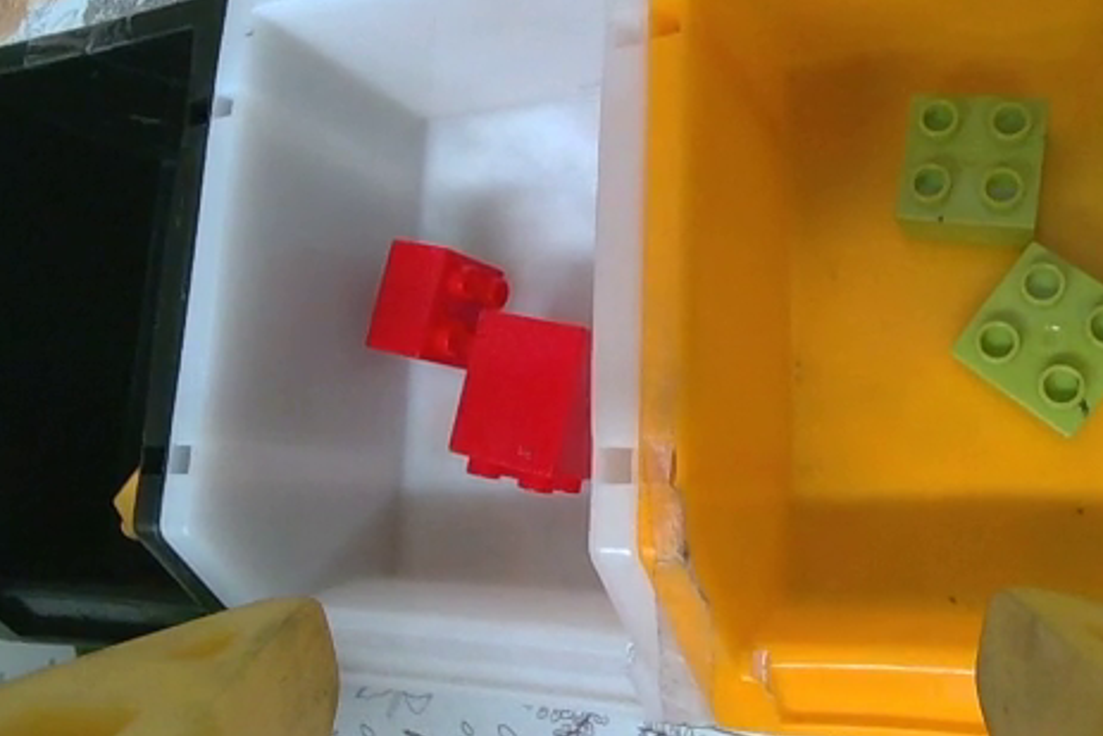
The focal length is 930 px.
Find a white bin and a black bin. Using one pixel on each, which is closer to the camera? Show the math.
White bin: pixel (332, 117), depth ≈ 26.4 cm
Black bin: pixel (44, 310), depth ≈ 30.6 cm
Compare the depths: 26.4 < 30.6
Closer to the camera: white bin
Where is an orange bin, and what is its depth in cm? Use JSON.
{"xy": [830, 501], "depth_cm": 23.1}
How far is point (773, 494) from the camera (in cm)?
21.8
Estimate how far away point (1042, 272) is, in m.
0.206
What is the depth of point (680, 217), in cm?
18.0
